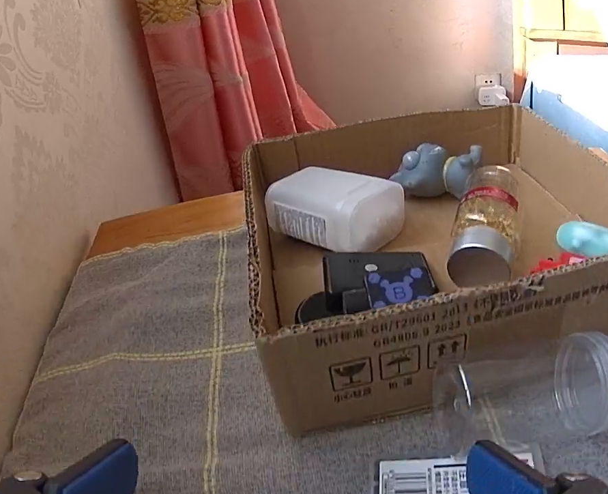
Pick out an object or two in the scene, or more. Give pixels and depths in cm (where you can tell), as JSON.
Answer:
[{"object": "grey toy", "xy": [435, 170], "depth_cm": 39.5}, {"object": "empty clear jar", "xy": [533, 388]}, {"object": "capsule jar", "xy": [489, 221], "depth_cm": 29.7}, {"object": "cardboard box", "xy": [479, 344], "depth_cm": 23.5}, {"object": "white bottle", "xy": [336, 207], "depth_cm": 33.4}]

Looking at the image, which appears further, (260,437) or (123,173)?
(123,173)

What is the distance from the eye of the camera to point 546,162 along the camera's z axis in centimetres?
39.6

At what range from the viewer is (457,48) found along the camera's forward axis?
1399mm

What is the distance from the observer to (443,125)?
0.432 meters

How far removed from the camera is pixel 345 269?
0.313 m

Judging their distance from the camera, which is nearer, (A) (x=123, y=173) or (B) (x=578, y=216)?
(B) (x=578, y=216)

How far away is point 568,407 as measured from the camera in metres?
0.212

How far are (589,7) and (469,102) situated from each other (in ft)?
1.642

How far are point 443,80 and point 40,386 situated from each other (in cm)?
142.2

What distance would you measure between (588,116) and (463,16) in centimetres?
54.3

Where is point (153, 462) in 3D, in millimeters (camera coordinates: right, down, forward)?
(-84, 116, 253)

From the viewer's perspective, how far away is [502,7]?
1.330m

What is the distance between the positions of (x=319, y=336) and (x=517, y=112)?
326mm

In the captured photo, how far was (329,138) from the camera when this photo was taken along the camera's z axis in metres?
0.428

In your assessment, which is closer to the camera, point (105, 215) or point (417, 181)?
point (417, 181)

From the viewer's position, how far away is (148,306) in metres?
0.360

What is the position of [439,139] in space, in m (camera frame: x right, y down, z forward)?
(0.119, -0.098, 0.439)
